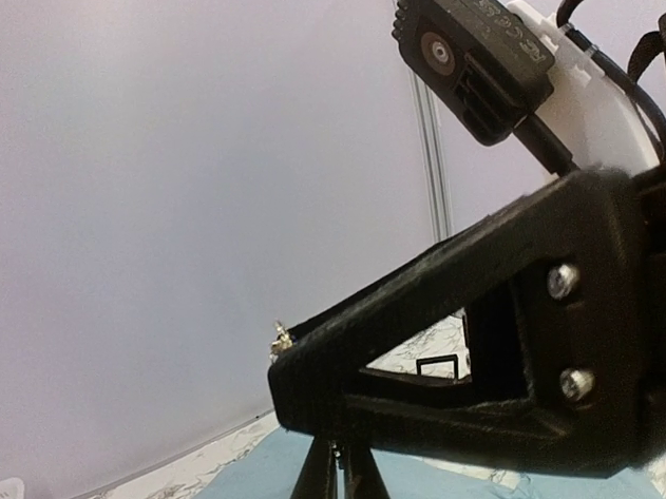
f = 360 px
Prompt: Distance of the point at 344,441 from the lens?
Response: Approx. 3.1 inches.

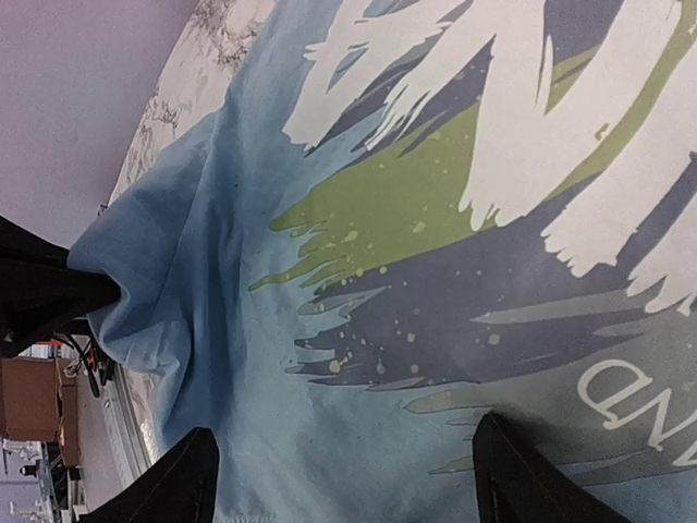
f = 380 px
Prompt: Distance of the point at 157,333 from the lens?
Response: Approx. 6.8 inches.

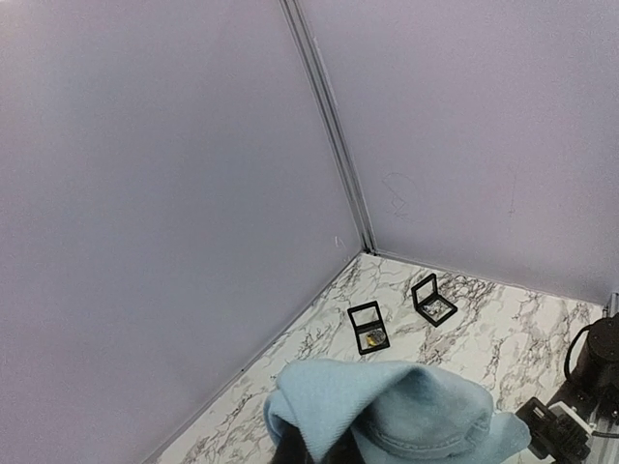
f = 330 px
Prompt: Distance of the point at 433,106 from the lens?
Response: Approx. 24.7 inches.

